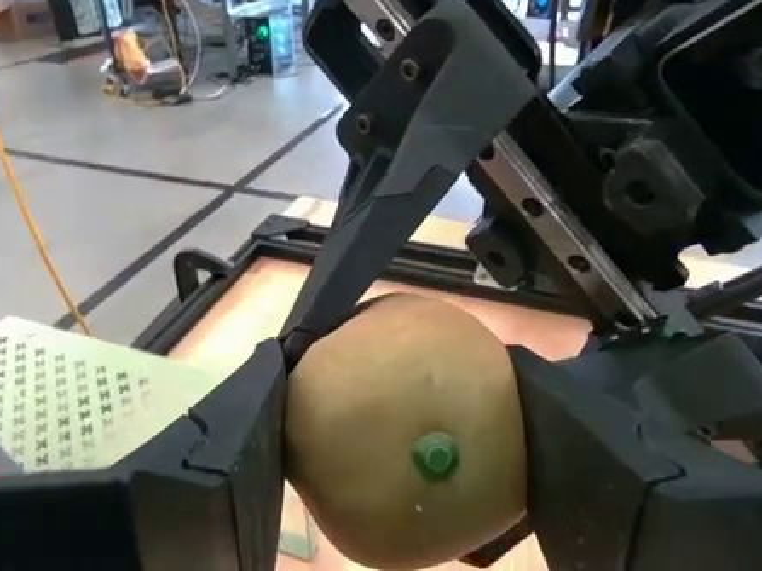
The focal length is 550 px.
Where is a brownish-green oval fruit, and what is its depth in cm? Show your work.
Position in the image: (404, 425)
Edges: (287, 436), (522, 428)
Size in the image = √((522 - 287)² + (436 - 428)²) = 235 px
Real size ≈ 4.1 cm
Distance = focal length · real size / size in the image = 550 · 4.1 / 235 = 9.6 cm
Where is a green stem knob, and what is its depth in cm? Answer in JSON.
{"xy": [435, 452], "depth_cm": 8.6}
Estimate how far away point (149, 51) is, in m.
4.56
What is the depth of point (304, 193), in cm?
290.0
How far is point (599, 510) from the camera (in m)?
0.07
